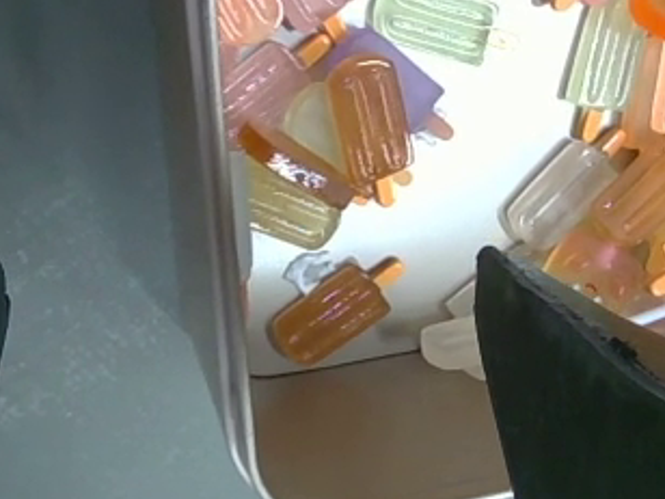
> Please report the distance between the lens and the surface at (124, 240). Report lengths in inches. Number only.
7.3
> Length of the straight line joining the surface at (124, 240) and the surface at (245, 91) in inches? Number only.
1.7
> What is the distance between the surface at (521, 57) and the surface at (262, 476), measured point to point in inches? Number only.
4.3
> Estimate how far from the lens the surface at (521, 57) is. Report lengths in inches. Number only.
7.8
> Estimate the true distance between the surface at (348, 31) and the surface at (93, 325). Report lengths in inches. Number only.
3.5
